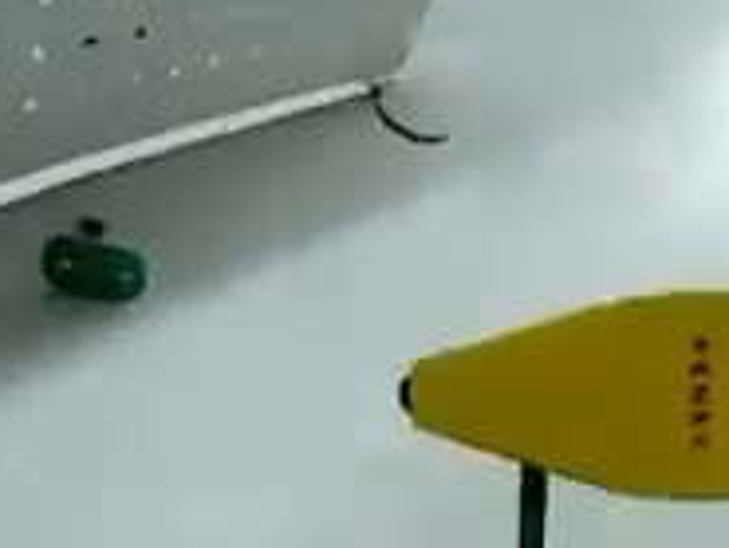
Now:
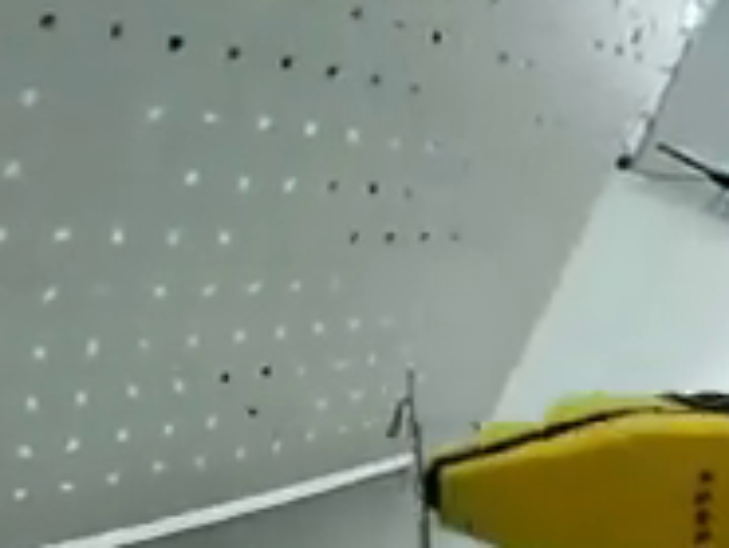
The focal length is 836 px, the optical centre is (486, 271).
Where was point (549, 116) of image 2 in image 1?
out of view
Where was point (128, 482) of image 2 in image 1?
out of view
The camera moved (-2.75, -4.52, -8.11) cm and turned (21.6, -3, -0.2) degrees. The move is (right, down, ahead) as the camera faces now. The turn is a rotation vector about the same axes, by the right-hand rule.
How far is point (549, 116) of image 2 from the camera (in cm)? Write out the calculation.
Match in image 1: out of view, so can't triangulate
Depth by eye: about 46.8 cm
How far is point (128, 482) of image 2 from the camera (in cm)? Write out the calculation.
Match in image 1: out of view, so can't triangulate
Depth by eye: about 36.8 cm
